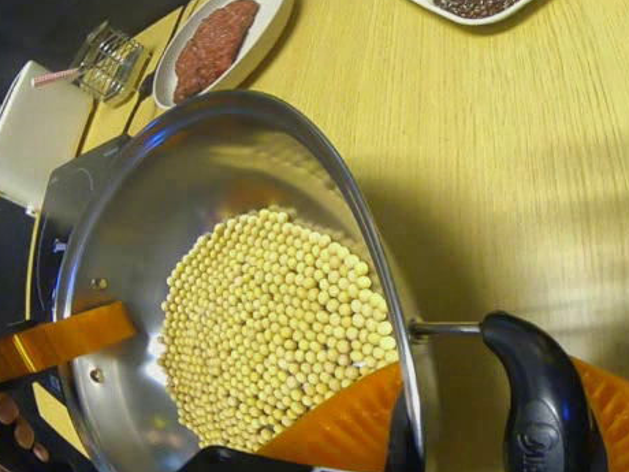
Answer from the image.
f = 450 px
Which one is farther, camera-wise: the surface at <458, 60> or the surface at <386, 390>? the surface at <458, 60>
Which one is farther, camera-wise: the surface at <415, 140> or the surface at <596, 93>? the surface at <415, 140>
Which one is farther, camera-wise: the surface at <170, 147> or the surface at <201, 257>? the surface at <201, 257>
